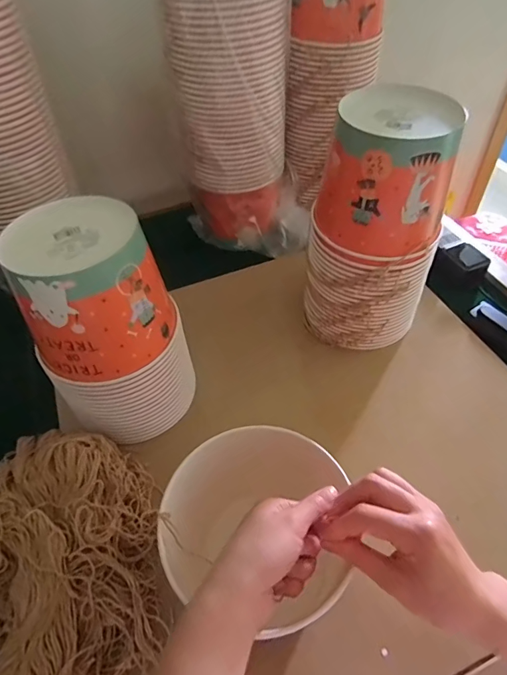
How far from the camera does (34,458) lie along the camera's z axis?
0.461 metres

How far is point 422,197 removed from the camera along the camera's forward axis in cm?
44.9

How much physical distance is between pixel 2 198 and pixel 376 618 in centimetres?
65.3

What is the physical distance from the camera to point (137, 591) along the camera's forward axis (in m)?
0.412

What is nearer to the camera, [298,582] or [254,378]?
[298,582]

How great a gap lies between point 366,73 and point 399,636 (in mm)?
728

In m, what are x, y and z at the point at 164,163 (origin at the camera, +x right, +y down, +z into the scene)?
(-0.190, -0.373, 0.915)

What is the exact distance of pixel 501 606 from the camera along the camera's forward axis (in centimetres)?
28.7

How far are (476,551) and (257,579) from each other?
310mm

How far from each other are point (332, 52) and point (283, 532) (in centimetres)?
64.4

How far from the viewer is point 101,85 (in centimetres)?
82.2

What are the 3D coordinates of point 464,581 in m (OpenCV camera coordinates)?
(0.140, 0.163, 0.284)

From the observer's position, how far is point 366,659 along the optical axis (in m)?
0.396

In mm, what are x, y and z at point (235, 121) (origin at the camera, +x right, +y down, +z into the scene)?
(-25, -304, 599)

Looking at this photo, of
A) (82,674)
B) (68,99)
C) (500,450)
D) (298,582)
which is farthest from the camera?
(68,99)

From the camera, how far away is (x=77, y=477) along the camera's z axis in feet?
1.462

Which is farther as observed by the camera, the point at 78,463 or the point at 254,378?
the point at 254,378

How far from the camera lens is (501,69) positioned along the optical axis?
45.70 inches

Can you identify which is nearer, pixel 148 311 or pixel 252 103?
pixel 148 311

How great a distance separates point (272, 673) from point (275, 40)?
2.381 feet

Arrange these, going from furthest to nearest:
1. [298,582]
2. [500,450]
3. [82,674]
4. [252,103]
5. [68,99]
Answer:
1. [68,99]
2. [252,103]
3. [500,450]
4. [82,674]
5. [298,582]

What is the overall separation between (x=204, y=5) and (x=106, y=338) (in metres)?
0.412

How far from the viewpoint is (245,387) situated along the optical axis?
0.912 meters
